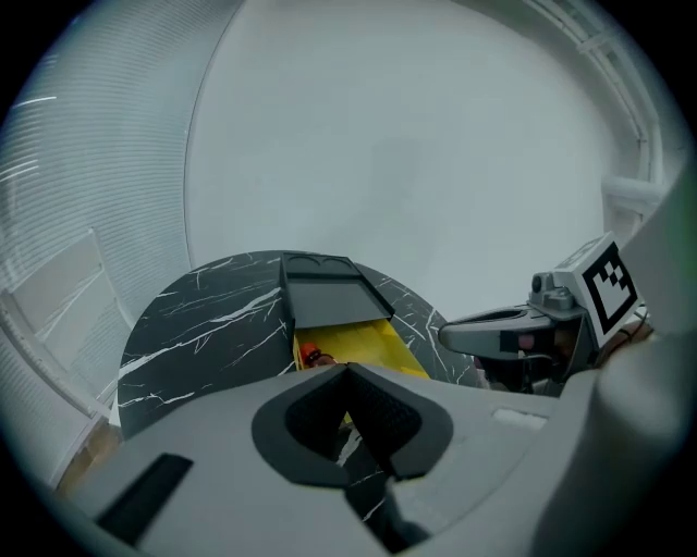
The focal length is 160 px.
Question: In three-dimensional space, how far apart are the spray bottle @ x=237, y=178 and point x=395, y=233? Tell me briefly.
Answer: I can't see the spray bottle here.

